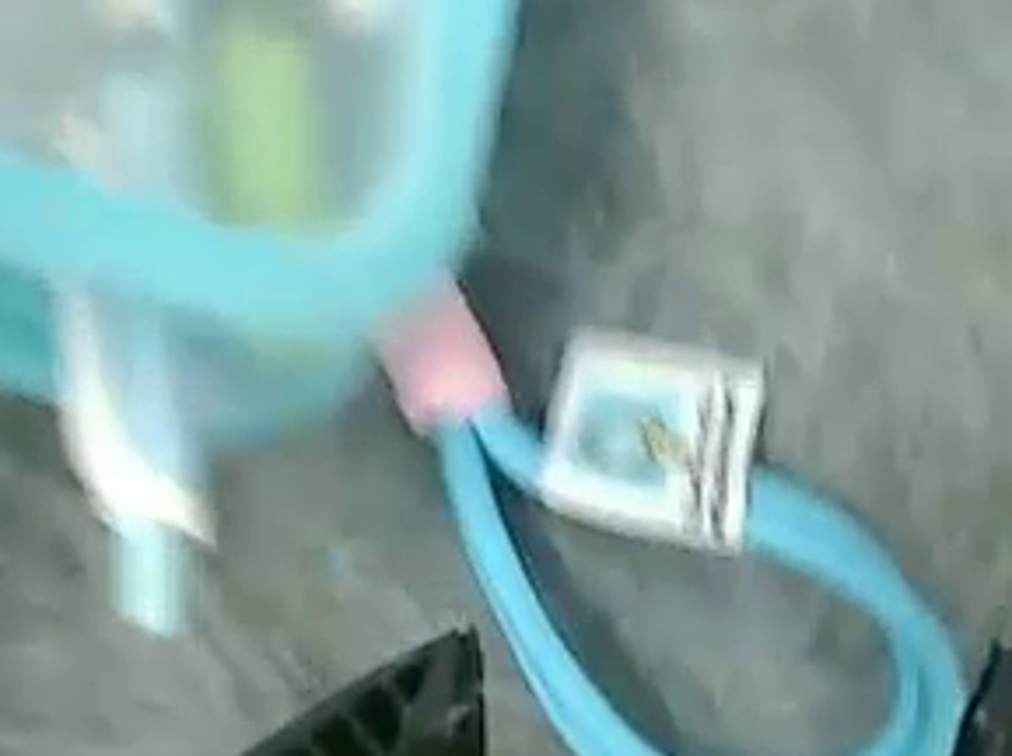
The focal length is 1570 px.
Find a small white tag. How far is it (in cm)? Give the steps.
Pixel: (653, 442)
Endpoints: (546, 419), (752, 458)
Span in the image = √((752 - 546)² + (458 - 419)²) = 210 px
Physical span ≈ 3.1 cm
Depth = focal length · physical span / span in the image = 1570 · 3.1 / 210 = 23.2 cm
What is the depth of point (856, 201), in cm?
24.0
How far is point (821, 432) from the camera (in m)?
0.237
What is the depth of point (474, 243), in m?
0.234
